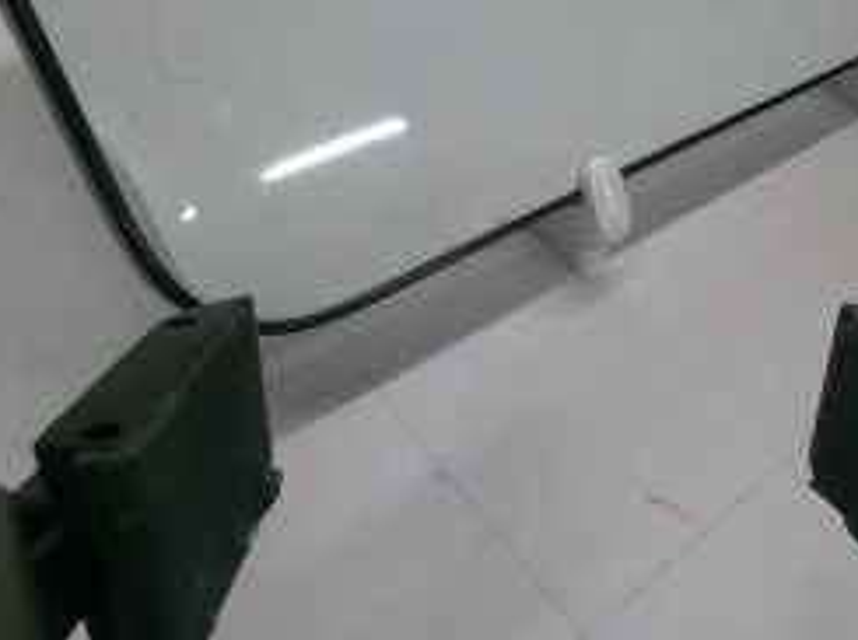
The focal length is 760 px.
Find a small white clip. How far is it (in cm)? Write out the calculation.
Location: (586, 229)
Opposite edges: (561, 255), (622, 182)
Span in pixels = sqrt((622 - 561)^2 + (255 - 182)^2) = 95 px
Real span ≈ 2.8 cm
Distance = focal length * real span / span in pixels = 760 * 2.8 / 95 = 22.4 cm
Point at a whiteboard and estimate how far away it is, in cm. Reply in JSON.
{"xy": [320, 138], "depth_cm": 15.7}
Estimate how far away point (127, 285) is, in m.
0.19
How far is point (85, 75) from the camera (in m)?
0.13
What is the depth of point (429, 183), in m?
0.17
